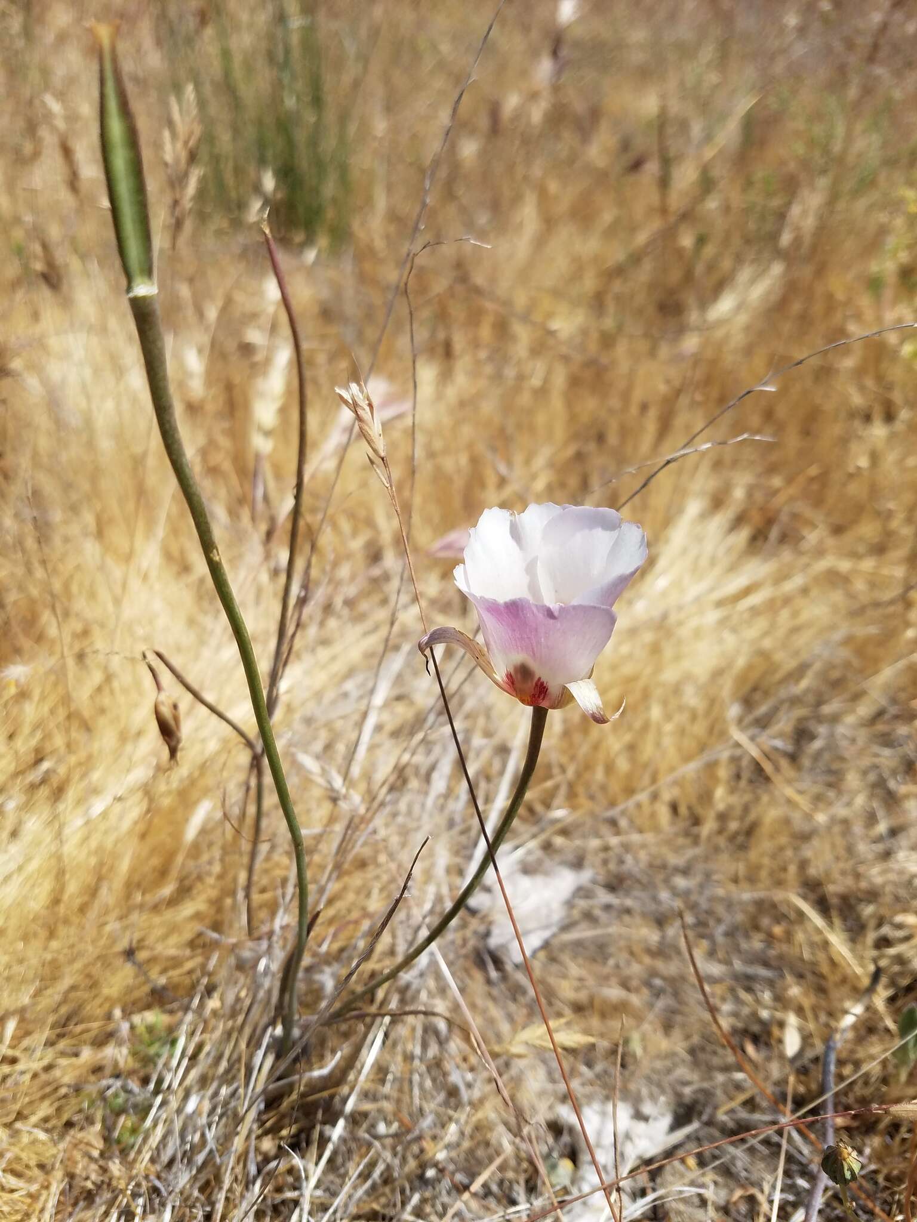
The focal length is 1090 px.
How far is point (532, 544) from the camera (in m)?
0.27
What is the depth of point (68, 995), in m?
0.39
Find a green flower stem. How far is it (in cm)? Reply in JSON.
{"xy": [233, 606], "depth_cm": 22.6}
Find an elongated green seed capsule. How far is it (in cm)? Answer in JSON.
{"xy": [123, 166], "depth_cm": 18.0}
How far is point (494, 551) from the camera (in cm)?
26.2
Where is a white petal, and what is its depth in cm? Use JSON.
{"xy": [544, 637], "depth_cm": 24.2}
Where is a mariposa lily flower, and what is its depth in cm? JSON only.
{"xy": [545, 598], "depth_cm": 27.2}
